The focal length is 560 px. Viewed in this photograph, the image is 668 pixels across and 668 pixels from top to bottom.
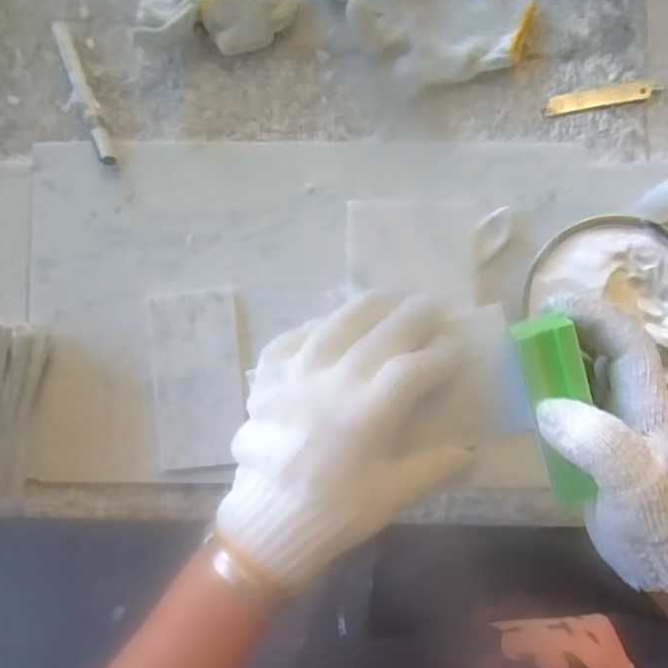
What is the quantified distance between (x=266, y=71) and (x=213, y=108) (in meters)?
0.058

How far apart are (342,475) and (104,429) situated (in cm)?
32.1

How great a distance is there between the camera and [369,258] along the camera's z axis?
0.345m

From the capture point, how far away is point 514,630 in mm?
245

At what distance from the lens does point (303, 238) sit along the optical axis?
0.517 m

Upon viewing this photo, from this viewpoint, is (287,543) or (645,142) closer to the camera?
(287,543)

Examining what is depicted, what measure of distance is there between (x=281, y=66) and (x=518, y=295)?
0.986 feet

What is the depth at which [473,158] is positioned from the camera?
1.655ft

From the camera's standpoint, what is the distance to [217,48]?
0.561 meters

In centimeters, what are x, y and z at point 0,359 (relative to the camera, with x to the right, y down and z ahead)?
(-26.5, 2.5, 49.3)

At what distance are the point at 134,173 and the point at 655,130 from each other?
0.468 metres

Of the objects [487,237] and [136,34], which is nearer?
[487,237]

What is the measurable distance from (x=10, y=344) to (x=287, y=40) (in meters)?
0.358

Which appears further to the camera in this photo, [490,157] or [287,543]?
[490,157]

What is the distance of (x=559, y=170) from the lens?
495mm

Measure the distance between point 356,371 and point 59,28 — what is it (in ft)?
1.570

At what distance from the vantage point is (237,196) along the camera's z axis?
53.7 cm

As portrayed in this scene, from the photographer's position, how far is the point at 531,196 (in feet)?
1.627

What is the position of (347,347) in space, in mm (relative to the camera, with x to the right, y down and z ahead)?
(9, 9, 301)

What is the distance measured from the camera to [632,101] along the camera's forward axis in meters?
0.508

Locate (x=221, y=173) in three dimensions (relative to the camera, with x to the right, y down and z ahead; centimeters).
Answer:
(-9.6, -13.8, 54.1)

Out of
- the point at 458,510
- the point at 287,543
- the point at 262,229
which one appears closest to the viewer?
the point at 287,543

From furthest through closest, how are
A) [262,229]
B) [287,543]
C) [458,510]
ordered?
[262,229] > [458,510] > [287,543]
